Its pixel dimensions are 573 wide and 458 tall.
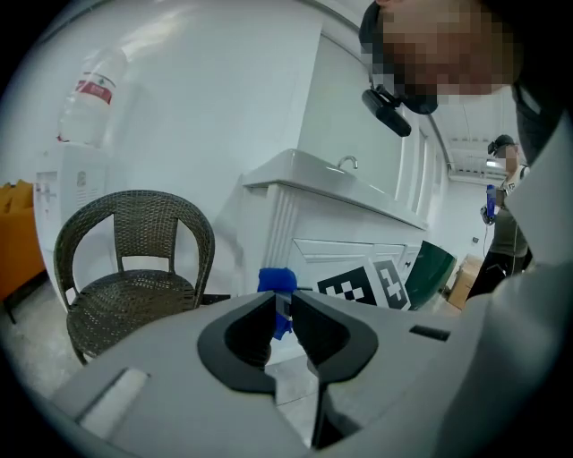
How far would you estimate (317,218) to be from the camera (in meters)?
0.279

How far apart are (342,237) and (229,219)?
0.578m

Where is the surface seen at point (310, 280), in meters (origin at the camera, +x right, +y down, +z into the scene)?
(0.062, 0.136, 0.319)

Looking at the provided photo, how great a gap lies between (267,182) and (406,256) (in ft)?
2.587

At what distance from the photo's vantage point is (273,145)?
2.235 ft

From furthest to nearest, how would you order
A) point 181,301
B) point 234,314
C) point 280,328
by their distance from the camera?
point 181,301
point 280,328
point 234,314

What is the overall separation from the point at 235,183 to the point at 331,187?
0.567m

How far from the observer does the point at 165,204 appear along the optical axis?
470 millimetres

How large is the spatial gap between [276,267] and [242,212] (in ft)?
1.627

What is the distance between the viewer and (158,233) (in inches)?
17.72

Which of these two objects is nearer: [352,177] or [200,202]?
[352,177]

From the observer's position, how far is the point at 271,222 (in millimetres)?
245

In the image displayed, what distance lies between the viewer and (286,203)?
0.242m

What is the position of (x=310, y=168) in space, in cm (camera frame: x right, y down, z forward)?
(4.1, -9.5, 21.2)

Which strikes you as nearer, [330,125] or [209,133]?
[209,133]

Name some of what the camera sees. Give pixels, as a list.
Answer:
- white dispenser [77, 193]
- large water bottle [90, 97]

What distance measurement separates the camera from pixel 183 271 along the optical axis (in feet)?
2.127

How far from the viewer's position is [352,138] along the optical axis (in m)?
0.960
